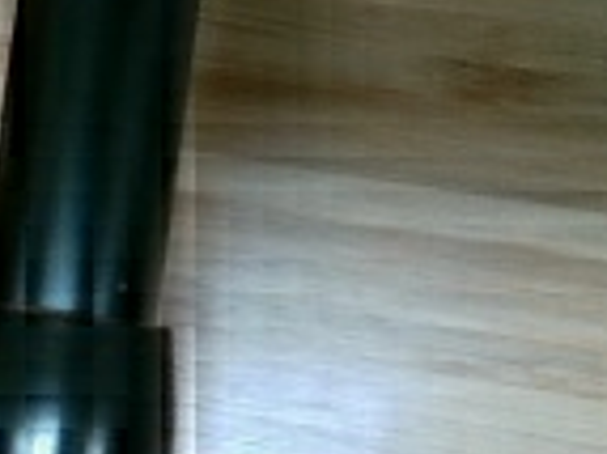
Between pixel 252,451 and pixel 282,10, what's the distance?
Options: 12.3 cm | 20.9 cm | 4.3 cm | 7.3 cm
7.3 cm
Work out how far pixel 558,53 is from pixel 180,337.
Options: 4.7 cm | 7.8 cm
7.8 cm
For this image, determine the depth of pixel 180,337.
Options: 35.1 cm | 21.7 cm
21.7 cm
From where this photo was taken, how far away is pixel 227,379?
Options: 82.5 cm | 52.9 cm | 21.7 cm | 33.9 cm
21.7 cm
Is pixel 252,451 nearer than 50 cm to the camera or not?
Options: Yes | No
Yes
I want to know how far pixel 528,282 is from the camera.
Options: 22.0 cm | 42.8 cm
22.0 cm
What distance separates pixel 282,10 from the camera?
Options: 12.9 cm | 37.8 cm | 22.1 cm
22.1 cm
